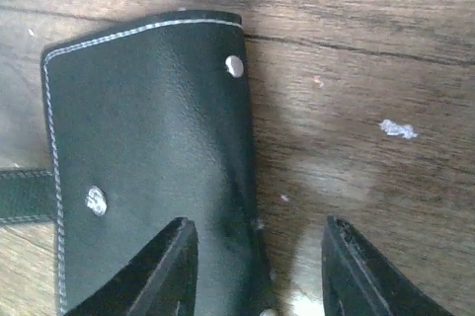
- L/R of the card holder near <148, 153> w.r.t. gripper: left
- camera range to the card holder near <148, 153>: 0.112 meters
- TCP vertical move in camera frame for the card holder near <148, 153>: up
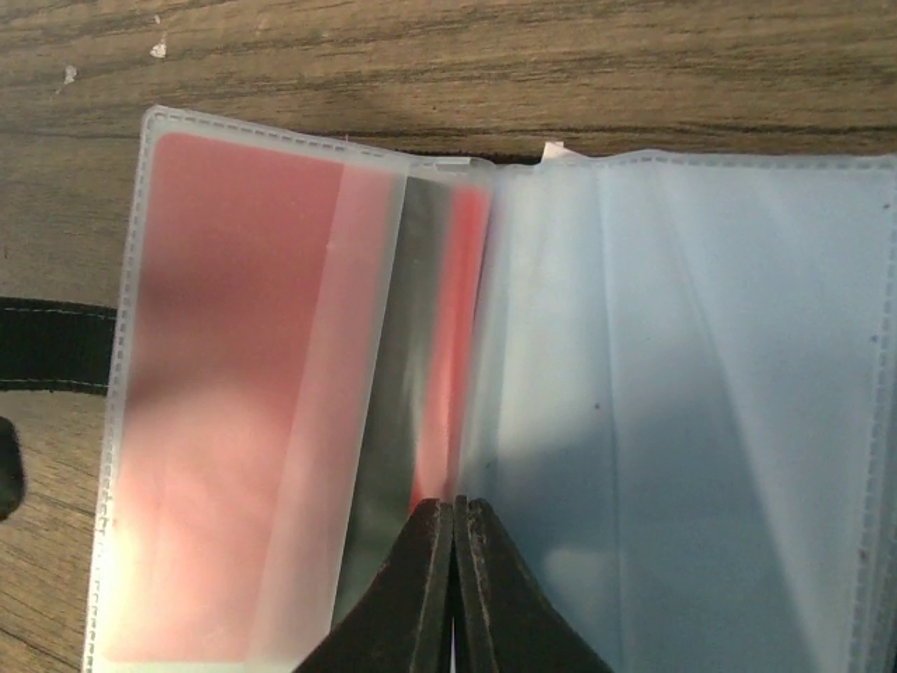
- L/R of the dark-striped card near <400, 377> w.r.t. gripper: left
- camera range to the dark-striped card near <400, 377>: 0.103 meters
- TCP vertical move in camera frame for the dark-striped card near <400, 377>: up
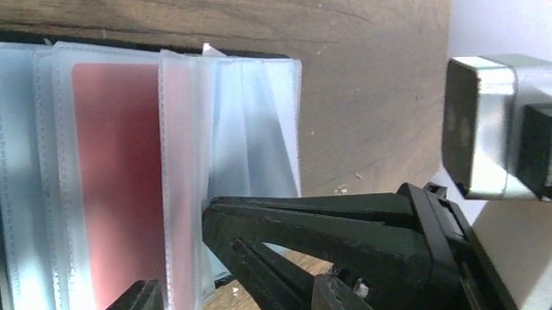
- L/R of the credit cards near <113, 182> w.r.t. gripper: left
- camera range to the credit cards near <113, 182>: 0.111 meters
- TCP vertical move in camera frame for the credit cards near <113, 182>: up
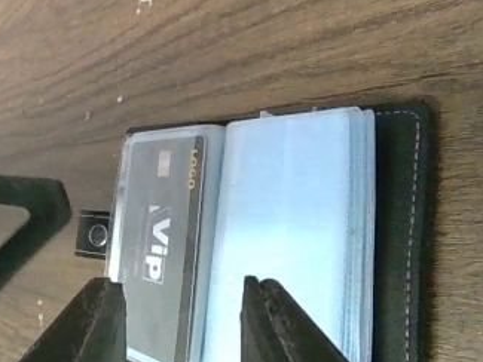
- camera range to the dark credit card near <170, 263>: 0.223 meters
